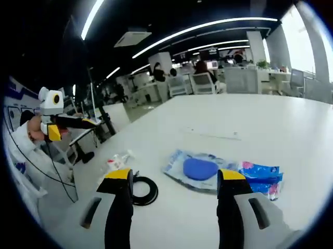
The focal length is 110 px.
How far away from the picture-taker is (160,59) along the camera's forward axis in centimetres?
519.0

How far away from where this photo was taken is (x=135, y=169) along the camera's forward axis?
0.363 metres

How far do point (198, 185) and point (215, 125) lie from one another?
1.038 feet

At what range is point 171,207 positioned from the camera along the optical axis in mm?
210

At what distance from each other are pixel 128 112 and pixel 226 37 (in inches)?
228.03

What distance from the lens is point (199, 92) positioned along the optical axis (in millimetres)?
2453

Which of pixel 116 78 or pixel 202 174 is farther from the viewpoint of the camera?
pixel 116 78

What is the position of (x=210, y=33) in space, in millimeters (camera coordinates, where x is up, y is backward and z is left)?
(3992, -3610, -1751)

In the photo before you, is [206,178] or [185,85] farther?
[185,85]

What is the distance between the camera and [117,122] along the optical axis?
76.19 inches

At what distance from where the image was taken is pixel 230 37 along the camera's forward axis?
12.097 ft

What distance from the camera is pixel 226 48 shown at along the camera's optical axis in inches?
171.29

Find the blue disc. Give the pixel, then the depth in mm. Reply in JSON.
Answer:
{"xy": [200, 168], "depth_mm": 285}

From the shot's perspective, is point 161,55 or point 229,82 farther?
point 161,55

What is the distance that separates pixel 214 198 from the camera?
203 mm

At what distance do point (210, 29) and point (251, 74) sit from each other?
13.346 feet

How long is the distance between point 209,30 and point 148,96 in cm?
418.2

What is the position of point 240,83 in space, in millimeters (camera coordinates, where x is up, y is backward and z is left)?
(503, -1230, -925)
